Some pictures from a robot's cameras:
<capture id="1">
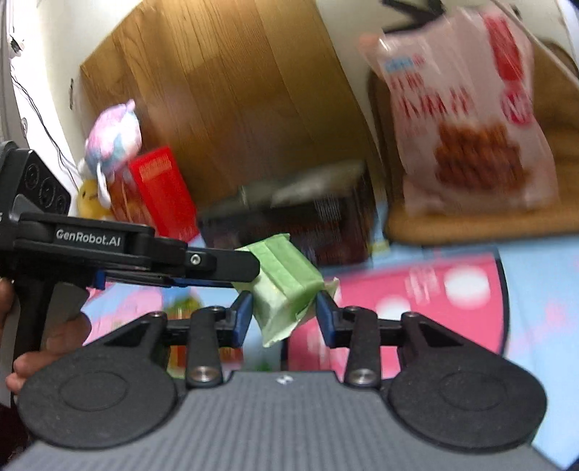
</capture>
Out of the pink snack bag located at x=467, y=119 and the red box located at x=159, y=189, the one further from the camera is the red box.
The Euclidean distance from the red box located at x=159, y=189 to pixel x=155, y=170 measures 4 cm.
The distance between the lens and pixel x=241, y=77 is 37 cm.
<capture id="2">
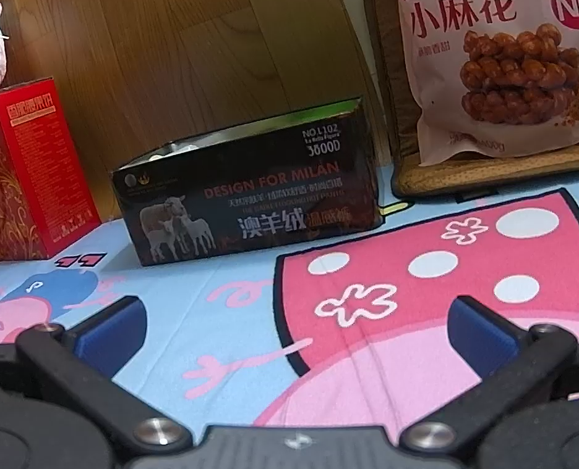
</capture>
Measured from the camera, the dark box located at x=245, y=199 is 33 cm away.
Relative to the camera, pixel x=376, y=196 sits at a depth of 32 cm.
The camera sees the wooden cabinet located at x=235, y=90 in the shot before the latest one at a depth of 39 cm.
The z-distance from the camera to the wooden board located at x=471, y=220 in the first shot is 23 cm.
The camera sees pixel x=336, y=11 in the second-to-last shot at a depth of 28 cm.
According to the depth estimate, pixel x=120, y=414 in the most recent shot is 6 cm from the camera.
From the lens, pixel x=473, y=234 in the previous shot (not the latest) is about 21 cm away.
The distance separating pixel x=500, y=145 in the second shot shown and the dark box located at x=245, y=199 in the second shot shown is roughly 21 cm.
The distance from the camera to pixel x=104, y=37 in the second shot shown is 47 cm.
